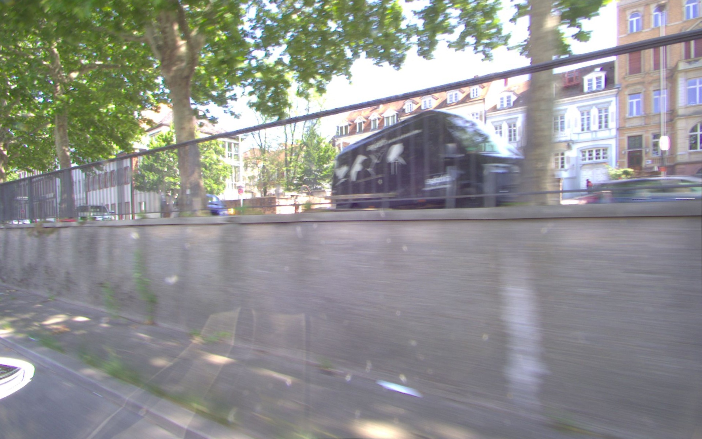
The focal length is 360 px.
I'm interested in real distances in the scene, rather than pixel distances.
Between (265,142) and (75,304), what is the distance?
506 centimetres

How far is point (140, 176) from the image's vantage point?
551 centimetres

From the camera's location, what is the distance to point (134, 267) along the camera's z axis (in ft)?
16.6

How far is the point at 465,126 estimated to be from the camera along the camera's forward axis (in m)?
2.85

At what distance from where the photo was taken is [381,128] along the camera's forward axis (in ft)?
10.9

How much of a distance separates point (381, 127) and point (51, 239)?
7278 millimetres

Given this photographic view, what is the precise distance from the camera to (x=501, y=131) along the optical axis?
2.77 m

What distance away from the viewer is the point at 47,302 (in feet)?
21.6

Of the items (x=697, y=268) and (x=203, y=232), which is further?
(x=203, y=232)

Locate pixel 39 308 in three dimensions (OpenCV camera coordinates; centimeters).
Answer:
(-539, 137, 620)

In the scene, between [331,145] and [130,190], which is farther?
[130,190]

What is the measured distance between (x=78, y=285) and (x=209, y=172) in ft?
12.5

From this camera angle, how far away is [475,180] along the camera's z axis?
6.65 metres

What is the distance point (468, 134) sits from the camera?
2.91 m

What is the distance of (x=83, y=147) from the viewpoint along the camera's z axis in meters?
25.8

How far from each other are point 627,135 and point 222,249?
40.7 meters

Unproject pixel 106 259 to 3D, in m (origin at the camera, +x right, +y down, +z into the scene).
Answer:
(-3.98, 0.53, 5.83)

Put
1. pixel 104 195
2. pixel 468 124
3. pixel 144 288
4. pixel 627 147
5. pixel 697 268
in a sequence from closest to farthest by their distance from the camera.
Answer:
pixel 697 268, pixel 468 124, pixel 144 288, pixel 104 195, pixel 627 147

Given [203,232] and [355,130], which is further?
[203,232]

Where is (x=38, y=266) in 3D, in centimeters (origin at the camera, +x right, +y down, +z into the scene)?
(-649, 80, 743)

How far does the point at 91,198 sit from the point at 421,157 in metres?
6.22

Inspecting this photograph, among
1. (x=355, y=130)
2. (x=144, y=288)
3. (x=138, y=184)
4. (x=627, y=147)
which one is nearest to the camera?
(x=355, y=130)

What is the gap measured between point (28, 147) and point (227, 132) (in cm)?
2906
